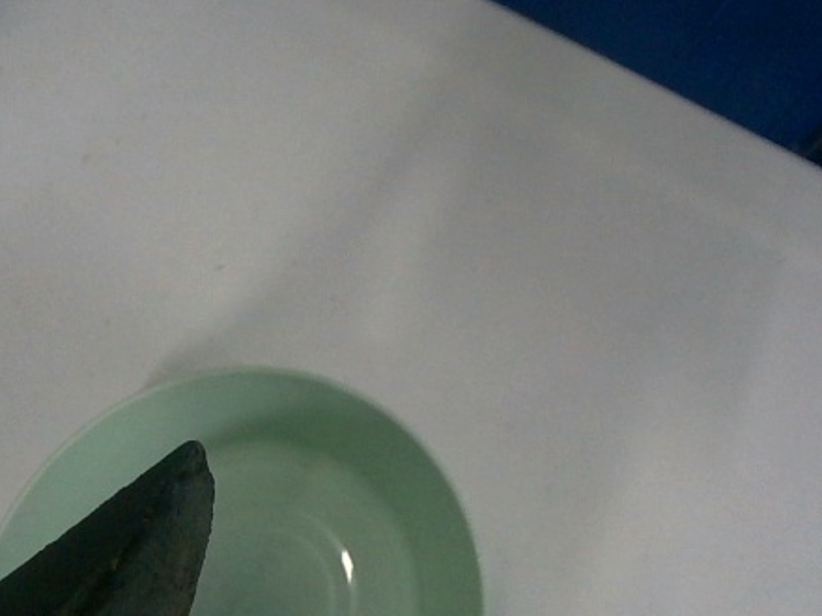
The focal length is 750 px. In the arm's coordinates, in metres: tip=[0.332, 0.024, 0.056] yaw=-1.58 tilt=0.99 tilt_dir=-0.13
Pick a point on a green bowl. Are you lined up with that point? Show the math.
Green bowl: pixel (314, 570)
Where the gripper would land if lowered vertically: (405, 572)
Offset right in the image ≈ -0.027 m
Offset up in the image ≈ 0.001 m
Image right, in the arm's axes = (cos(yaw), sin(yaw)) = (cos(-1.58), sin(-1.58)) = (-0.009, -1.000)
Image up, in the arm's axes = (-sin(yaw), cos(yaw)) = (1.000, -0.009)
Move = offset right × image right + offset up × image up = -0.027 × (-0.009, -1.000) + 0.001 × (1.000, -0.009) = (0.001, 0.027) m
Target = tip + move = (0.332, 0.024) + (0.001, 0.027) = (0.333, 0.051) m
Distance to move = √(0.001² + 0.027²) = 0.027 m
Lined up (within 0.02 m)? 0.027 ≥ 0.02, so no
